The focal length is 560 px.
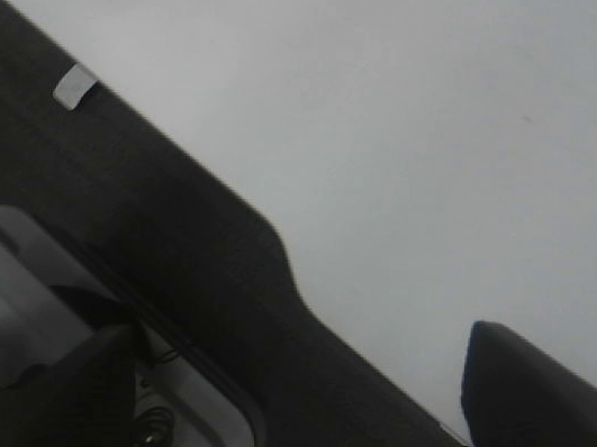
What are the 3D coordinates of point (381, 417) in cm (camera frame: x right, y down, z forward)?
(15.7, 36.6, 106.8)

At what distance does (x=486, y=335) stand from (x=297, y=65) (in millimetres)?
264

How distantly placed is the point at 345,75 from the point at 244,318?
776 millimetres

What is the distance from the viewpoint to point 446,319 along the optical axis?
1.008ft

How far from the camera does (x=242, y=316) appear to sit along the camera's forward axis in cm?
105.7

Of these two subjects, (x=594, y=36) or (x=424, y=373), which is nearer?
(x=424, y=373)

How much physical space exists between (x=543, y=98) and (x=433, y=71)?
0.066 meters

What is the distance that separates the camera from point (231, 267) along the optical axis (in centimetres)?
106.6

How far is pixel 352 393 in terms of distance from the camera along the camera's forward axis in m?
1.077

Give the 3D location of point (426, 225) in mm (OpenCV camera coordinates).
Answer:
(73, 1, 319)

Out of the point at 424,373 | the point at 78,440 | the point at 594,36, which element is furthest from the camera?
the point at 594,36

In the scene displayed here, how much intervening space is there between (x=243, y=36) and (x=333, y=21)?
0.057 meters

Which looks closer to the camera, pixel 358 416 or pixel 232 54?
pixel 232 54

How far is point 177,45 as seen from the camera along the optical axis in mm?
350

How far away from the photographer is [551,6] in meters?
0.343

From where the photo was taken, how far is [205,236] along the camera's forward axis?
107.3 cm

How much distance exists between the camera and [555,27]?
1.114 feet
